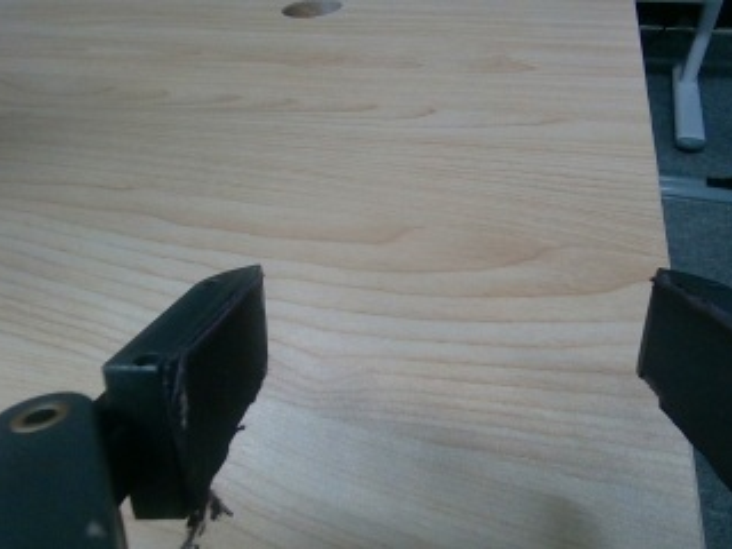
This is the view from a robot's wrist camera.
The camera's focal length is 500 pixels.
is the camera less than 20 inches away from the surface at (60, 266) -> Yes
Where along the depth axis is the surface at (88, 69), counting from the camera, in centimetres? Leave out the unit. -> 35.7
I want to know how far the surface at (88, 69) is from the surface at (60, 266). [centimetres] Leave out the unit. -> 22.0
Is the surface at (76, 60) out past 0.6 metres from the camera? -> No
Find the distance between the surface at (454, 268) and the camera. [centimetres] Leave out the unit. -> 17.6
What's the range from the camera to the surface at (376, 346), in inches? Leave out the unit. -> 6.1
